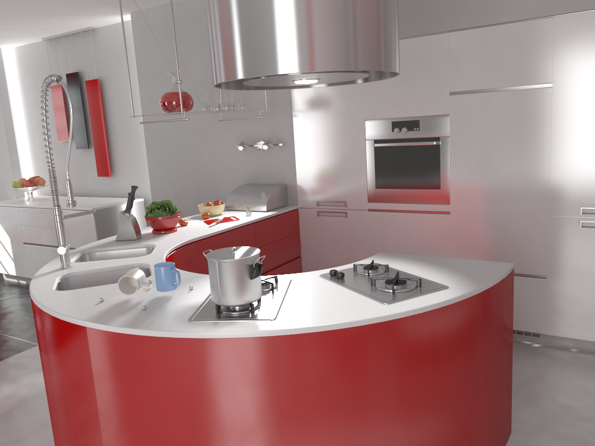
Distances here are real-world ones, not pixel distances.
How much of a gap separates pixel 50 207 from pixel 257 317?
160 inches

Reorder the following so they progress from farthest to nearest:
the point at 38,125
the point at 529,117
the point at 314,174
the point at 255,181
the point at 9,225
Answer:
the point at 38,125 → the point at 9,225 → the point at 255,181 → the point at 314,174 → the point at 529,117

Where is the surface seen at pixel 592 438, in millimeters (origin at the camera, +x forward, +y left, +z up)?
(2385, -1367, -996)

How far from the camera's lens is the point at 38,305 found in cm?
204

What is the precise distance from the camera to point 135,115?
515 cm

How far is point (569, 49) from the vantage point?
2942mm

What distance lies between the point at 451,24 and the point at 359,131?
3.00ft

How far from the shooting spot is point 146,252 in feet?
9.86

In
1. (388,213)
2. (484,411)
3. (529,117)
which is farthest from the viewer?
(388,213)

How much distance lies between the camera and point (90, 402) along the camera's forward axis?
1868 millimetres

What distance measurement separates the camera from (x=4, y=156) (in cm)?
612

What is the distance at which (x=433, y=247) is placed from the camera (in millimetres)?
3582

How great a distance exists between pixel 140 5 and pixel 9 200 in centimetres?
284

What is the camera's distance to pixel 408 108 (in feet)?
11.4

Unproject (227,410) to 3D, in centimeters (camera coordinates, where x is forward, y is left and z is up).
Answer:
(167, 23, -61)

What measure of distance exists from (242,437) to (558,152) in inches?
98.0

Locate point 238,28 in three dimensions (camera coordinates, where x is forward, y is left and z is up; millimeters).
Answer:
(1526, 175, 576)

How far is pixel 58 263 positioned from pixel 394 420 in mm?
1858

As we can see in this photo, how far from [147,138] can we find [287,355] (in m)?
3.69

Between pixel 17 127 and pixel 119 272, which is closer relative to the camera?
pixel 119 272

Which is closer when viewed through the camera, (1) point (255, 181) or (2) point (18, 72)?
(1) point (255, 181)

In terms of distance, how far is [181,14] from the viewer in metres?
4.34

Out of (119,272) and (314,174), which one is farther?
(314,174)
